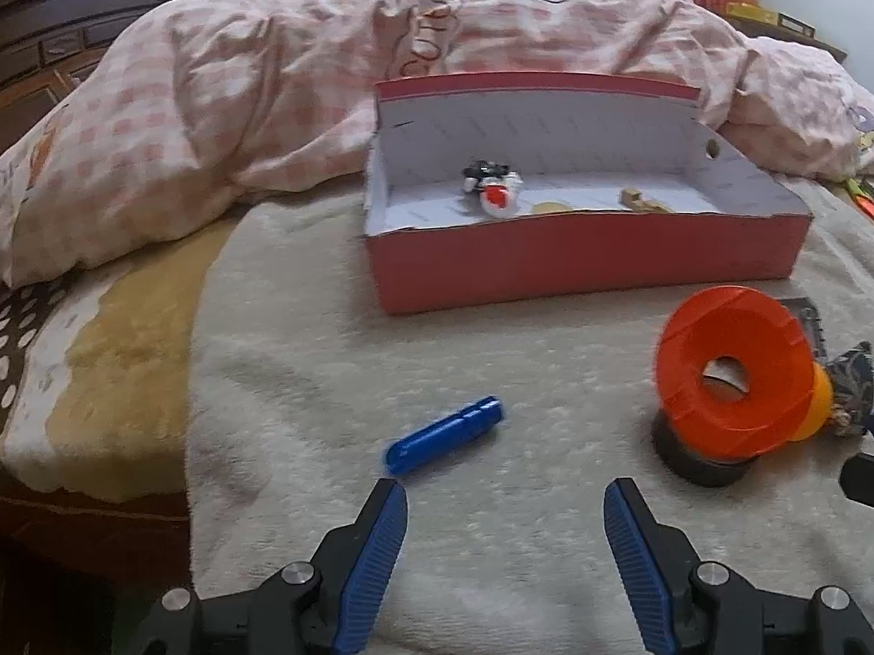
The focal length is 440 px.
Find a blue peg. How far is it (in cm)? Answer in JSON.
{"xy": [444, 443], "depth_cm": 16.5}
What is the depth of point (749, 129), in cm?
38.3
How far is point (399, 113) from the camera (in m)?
0.283
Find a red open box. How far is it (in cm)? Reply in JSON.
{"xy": [588, 258], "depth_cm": 22.2}
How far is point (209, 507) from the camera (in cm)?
15.7
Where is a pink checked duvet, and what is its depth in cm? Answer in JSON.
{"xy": [279, 93], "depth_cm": 29.4}
